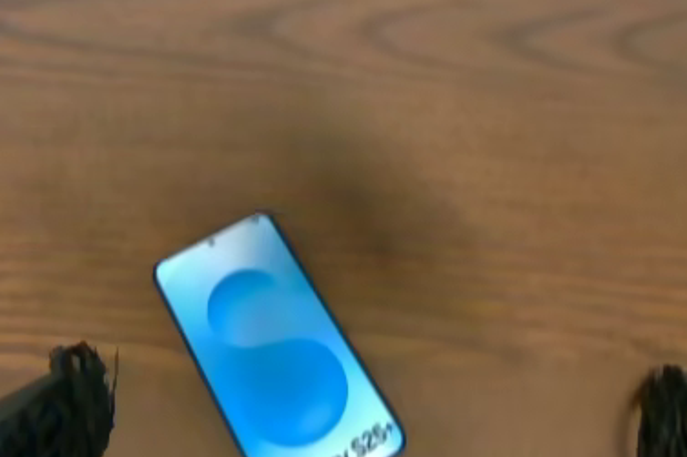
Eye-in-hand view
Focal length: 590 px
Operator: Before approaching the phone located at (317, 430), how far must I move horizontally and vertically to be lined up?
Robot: That's 29 mm to the left and 169 mm down.
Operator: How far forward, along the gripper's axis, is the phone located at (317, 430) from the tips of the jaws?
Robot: 147 mm in the pointing direction.
